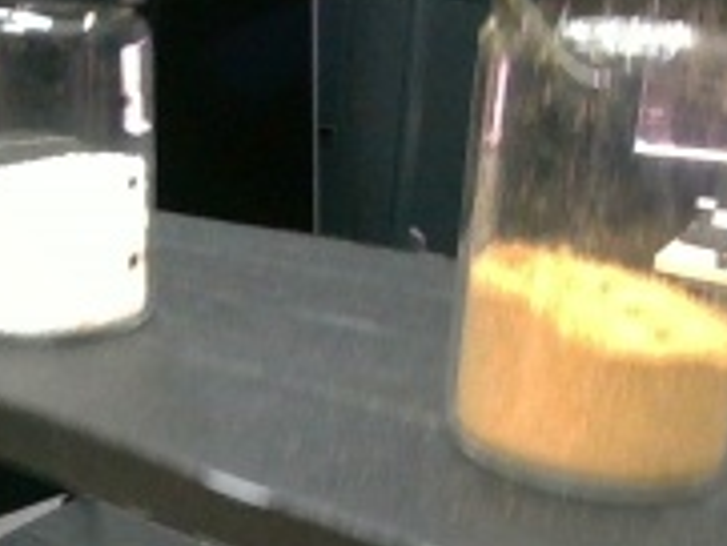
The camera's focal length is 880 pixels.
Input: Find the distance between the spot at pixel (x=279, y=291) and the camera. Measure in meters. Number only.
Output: 0.282
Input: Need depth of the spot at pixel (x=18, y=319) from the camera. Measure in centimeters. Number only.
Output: 21.2
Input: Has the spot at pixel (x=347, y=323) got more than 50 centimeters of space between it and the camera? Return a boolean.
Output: False
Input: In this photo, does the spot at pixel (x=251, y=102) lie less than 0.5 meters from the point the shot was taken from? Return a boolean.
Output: False
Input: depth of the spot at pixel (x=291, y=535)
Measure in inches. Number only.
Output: 5.8
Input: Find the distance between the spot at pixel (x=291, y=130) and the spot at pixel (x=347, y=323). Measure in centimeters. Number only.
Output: 98.0
